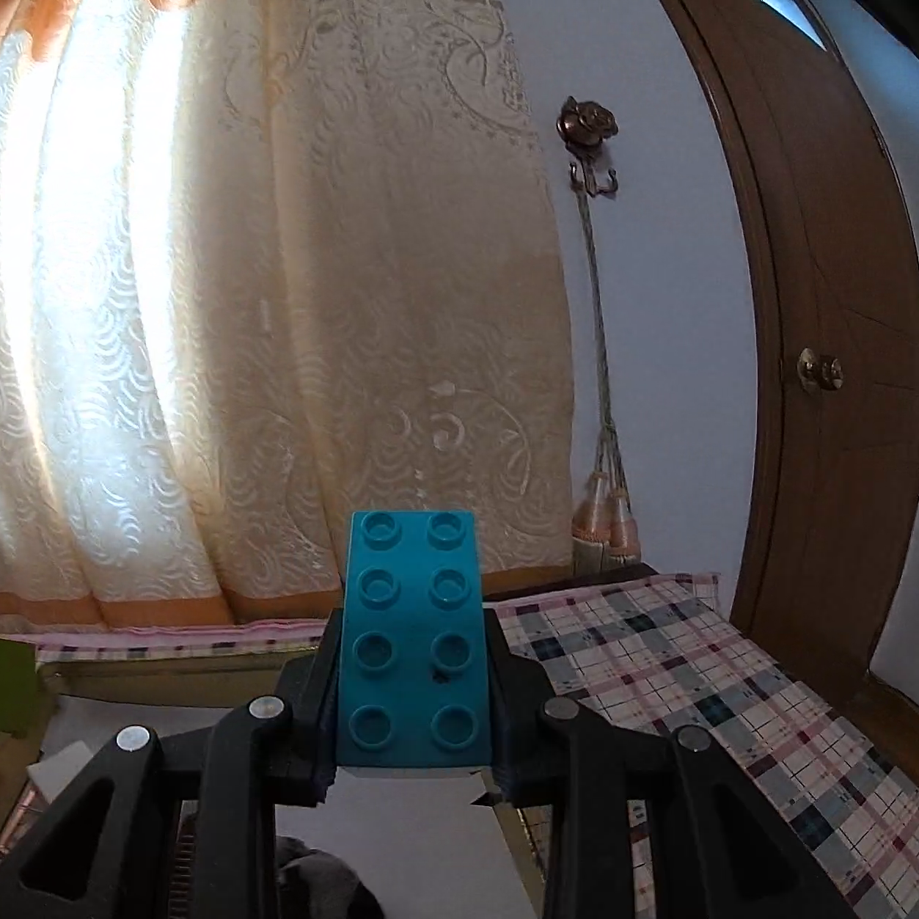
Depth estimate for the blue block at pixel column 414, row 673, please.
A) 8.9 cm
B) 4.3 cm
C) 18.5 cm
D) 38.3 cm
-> A
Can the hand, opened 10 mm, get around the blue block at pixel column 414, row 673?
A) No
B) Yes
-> A
